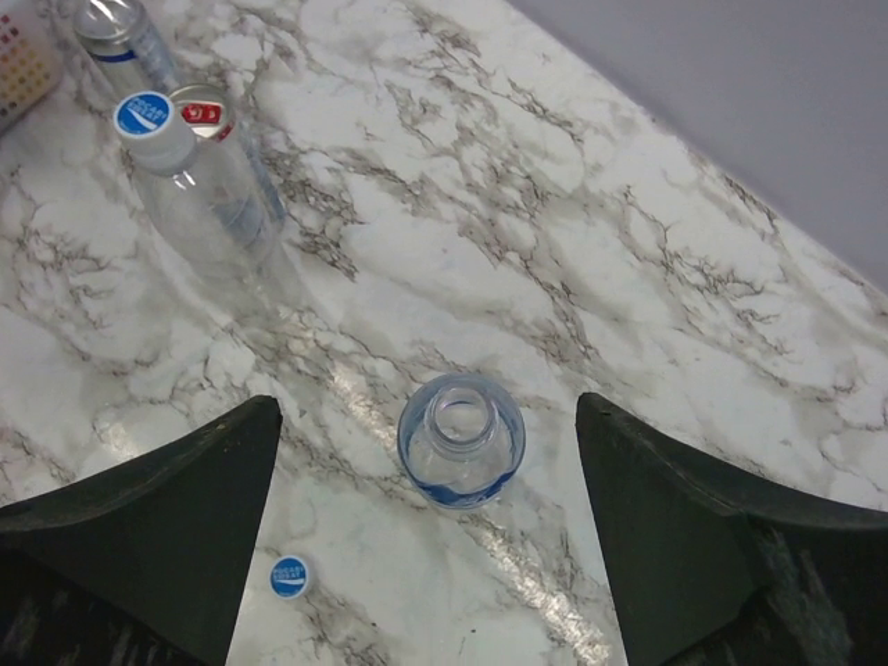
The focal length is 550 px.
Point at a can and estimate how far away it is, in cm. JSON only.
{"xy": [204, 104], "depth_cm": 36.0}
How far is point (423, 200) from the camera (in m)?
0.49
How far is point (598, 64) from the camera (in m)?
0.55
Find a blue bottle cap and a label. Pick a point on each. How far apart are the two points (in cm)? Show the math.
Blue bottle cap: pixel (292, 575), depth ~ 36.8 cm
Label: pixel (143, 114), depth ~ 25.8 cm
Difference across the image ~ 27.2 cm
Depth difference = 36.8 - 25.8 = 11.0 cm
Distance = sqrt(difference across the image**2 + depth difference**2) = sqrt(27.2**2 + 11.0**2) = 29.3 cm
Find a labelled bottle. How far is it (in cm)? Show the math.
Position in the image: (201, 197)
Edge pixels: (152, 222), (227, 152)
Size in pixels = sqrt((227 - 152)**2 + (222 - 152)**2) = 103 px
Actual size ~ 5.9 cm
Depth = focal length * actual size / size in pixels = 550 * 5.9 / 103 = 31.5 cm
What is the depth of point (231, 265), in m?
0.35
